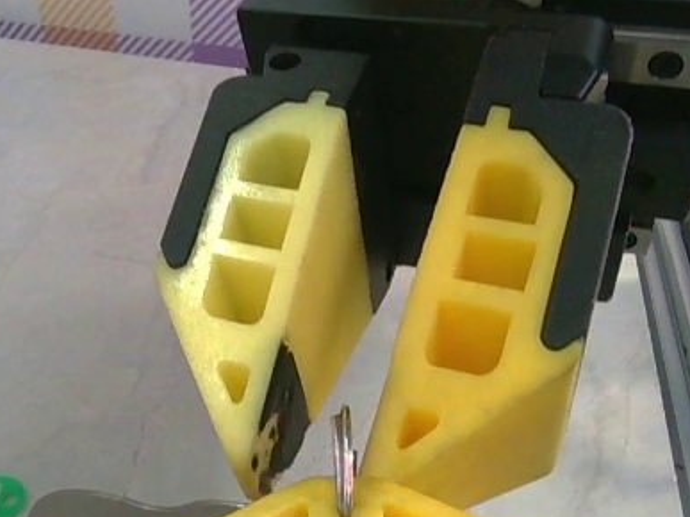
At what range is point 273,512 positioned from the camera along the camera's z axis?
8.0 centimetres

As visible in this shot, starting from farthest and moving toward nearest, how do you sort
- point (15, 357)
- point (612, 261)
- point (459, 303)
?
point (15, 357) → point (612, 261) → point (459, 303)

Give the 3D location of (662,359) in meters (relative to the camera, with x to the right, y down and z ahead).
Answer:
(0.174, 0.055, 0.384)

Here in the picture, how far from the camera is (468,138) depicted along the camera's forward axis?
111 millimetres

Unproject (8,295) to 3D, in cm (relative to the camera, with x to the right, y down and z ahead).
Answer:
(-19.1, 2.1, 39.4)

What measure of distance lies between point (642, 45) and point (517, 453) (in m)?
0.08

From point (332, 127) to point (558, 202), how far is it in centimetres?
3.9

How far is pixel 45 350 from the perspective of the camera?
0.36 m

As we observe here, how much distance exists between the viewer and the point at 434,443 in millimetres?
95

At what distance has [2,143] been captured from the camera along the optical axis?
20.76 inches

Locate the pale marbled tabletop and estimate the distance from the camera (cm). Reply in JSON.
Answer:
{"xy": [13, 164], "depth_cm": 50.4}

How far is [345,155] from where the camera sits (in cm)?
12.3

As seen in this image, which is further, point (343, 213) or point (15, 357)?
point (15, 357)

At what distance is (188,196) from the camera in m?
0.12

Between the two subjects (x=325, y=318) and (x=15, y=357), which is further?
(x=15, y=357)

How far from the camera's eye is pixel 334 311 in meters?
0.13

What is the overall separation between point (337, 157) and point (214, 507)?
21.5 centimetres

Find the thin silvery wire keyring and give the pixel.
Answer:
(343, 446)
